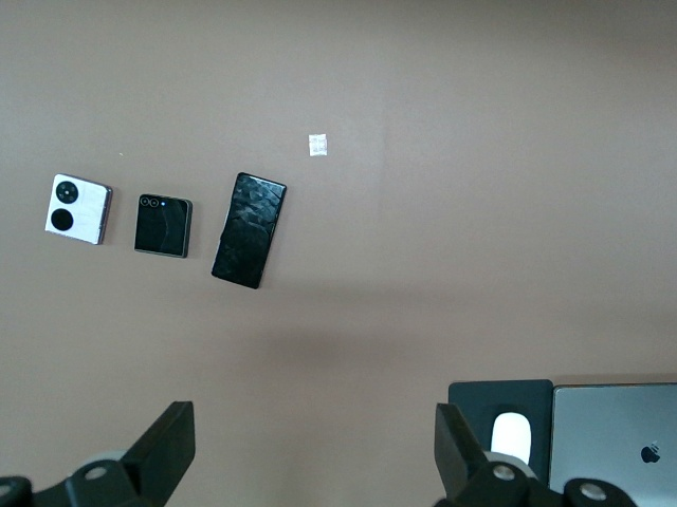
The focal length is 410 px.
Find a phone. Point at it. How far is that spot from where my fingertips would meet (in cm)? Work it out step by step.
Where the fingertips would meet: pixel (316, 412), depth ≈ 16.4 cm
Phone: pixel (257, 198), depth ≈ 57.9 cm
Ahead = object depth − fingertip depth = 57.9 − 16.4 = 41.5 cm
Right of the fingertips ≈ -10.8 cm
Down from the fingertips ≈ -14.7 cm
Total distance = √(ahead² + right² + down²) = √(41.5² + (-10.8)² + (-14.7)²) = 45.3 cm
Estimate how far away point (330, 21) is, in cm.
55.2
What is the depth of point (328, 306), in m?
0.611
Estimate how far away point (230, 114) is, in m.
0.571
